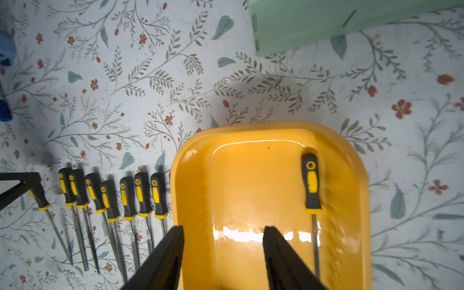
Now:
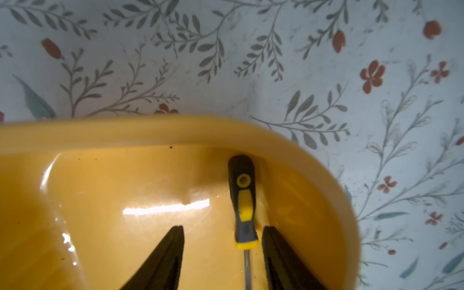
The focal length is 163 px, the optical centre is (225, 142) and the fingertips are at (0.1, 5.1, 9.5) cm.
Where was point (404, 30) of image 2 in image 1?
[421, 81]
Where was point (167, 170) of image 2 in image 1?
[266, 161]
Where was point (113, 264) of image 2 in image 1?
[229, 214]
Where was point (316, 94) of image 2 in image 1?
[360, 120]
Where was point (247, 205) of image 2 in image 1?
[313, 182]
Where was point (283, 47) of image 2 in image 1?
[336, 96]
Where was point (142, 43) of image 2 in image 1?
[262, 99]
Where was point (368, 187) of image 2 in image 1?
[419, 187]
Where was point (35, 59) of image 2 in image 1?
[219, 108]
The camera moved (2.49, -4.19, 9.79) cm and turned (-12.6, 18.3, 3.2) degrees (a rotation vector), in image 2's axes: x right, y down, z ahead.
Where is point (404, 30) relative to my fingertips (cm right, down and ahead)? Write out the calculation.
Same point in image 1: (421, 81)
Lens distortion: small
With the camera's turn undone = (421, 81) rotated by (12.6, -18.3, -3.2) degrees = (335, 51)
Disparity in x = 335 − 404 = -69 px
Pixels from centre = 335 − 225 = 110 px
Depth = (focal length × move right − pixels from centre × move ahead) ÷ disparity = (163 × 2.49 − 110 × 9.79) ÷ (-69) = (405.87 − 1076.9) ÷ (-69) = -671.03 ÷ (-69) = 9.7 cm
Right of the camera ≈ 10.8 cm
Down from the camera ≈ -6.3 cm
Offset = (right, down, depth) − fingertips = (10.8, -6.3, 9.7) − (0.1, 5.1, 9.5) = (10.7, -11.4, 0.2) cm
Between the fingers? no
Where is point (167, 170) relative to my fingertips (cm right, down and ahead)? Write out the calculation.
Same point in image 1: (266, 161)
Lens distortion: small
With the camera's turn undone = (266, 161) rotated by (12.6, -18.3, -3.2) degrees = (213, 124)
Disparity in x = 213 − 167 = 46 px
Pixels from centre = 213 − 225 = -12 px
Depth = (focal length × move right − pixels from centre × move ahead) ÷ disparity = (163 × 2.49 − (-12) × 9.79) ÷ 46 = (405.87 − (-117.48)) ÷ 46 = 523.35 ÷ 46 = 11.4 cm
Right of the camera ≈ -4.0 cm
Down from the camera ≈ 1.8 cm
Offset = (right, down, depth) − fingertips = (-4.0, 1.8, 11.4) − (0.1, 5.1, 9.5) = (-4.1, -3.3, 1.9) cm
Between the fingers? no
